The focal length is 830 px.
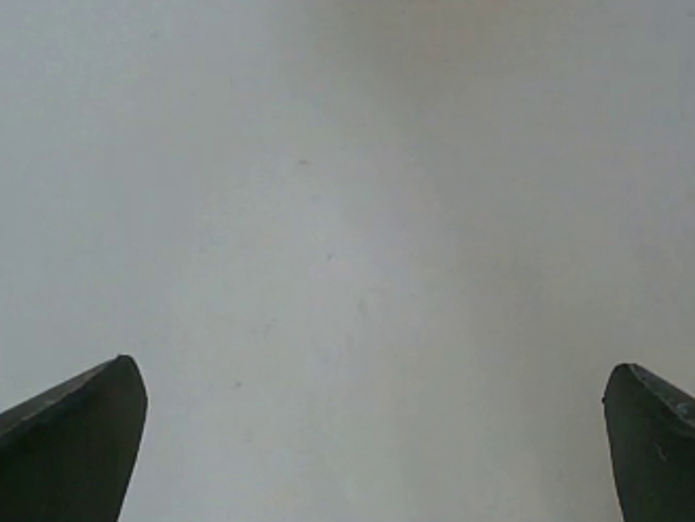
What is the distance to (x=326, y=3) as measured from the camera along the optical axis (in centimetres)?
57.1

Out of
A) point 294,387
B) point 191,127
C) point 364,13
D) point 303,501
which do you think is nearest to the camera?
point 303,501

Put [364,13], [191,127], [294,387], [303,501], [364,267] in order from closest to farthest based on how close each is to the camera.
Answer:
1. [303,501]
2. [294,387]
3. [364,267]
4. [191,127]
5. [364,13]

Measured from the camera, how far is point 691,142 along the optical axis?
1.675ft

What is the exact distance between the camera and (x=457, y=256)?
18.65 inches

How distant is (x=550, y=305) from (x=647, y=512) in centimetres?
34.2

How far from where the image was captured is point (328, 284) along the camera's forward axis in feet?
1.529

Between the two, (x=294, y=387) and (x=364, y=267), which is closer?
(x=294, y=387)

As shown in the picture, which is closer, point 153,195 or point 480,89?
point 153,195

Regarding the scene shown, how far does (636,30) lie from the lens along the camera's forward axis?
1.826 feet

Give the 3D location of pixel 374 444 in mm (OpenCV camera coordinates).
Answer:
(14, 94, 421)

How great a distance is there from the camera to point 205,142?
1.690ft

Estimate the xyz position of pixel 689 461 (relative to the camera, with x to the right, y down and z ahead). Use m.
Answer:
(0.045, 0.026, 0.105)

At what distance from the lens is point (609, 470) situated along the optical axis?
411mm

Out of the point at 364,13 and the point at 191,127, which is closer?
the point at 191,127

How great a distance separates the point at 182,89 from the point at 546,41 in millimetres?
241

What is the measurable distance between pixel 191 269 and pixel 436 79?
0.200 m

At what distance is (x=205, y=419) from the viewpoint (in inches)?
16.91

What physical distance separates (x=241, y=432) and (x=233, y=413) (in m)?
0.011

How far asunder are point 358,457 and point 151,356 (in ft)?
0.405

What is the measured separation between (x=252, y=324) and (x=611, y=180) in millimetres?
232

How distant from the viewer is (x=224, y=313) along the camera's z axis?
45.8 centimetres

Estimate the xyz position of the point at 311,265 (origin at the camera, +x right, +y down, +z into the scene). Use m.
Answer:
(-0.020, 0.003, 0.472)
